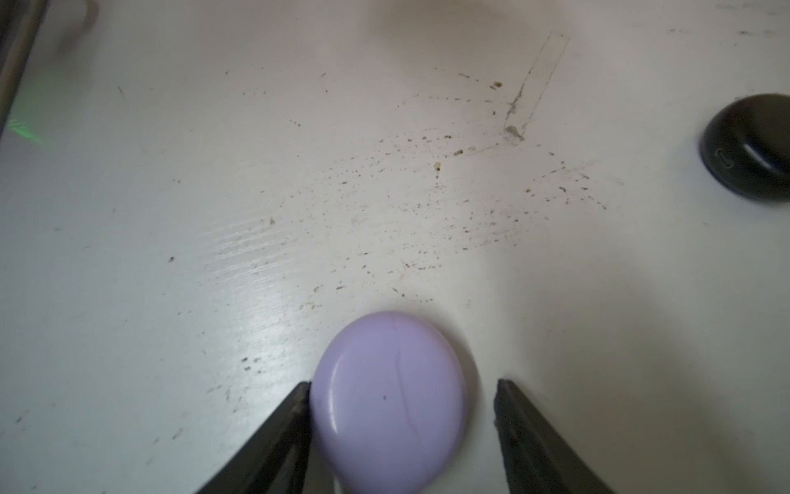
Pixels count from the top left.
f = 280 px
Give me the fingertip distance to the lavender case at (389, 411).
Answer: 14 mm
